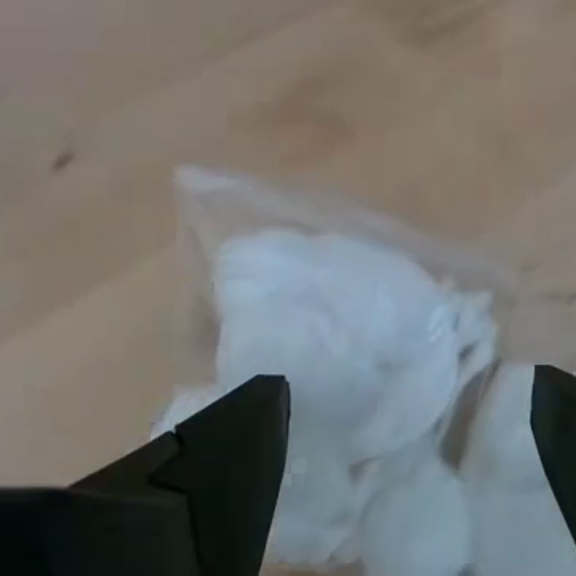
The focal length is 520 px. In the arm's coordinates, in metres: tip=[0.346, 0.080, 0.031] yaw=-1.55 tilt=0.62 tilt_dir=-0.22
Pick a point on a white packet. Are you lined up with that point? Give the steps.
White packet: pixel (372, 402)
Spot straight below the gripper: (387, 389)
Gap right in the image ~ -0.004 m
Gap up in the image ~ -0.003 m
Image right, in the arm's axes = (cos(yaw), sin(yaw)) = (cos(-1.55), sin(-1.55)) = (0.021, -1.000)
Image up, in the arm's axes = (-sin(yaw), cos(yaw)) = (1.000, 0.021)
Move = gap right * image right + gap up * image up = -0.004 * (0.021, -1.000) + (-0.003) * (1.000, 0.021) = (-0.003, 0.004) m
New position = tip + move = (0.346, 0.080) + (-0.003, 0.004) = (0.343, 0.084) m
Length of the move = sqrt((-0.003)**2 + 0.004**2) = 0.005 m
Lined up (within 0.02 m)? 0.005 < 0.02, so yes
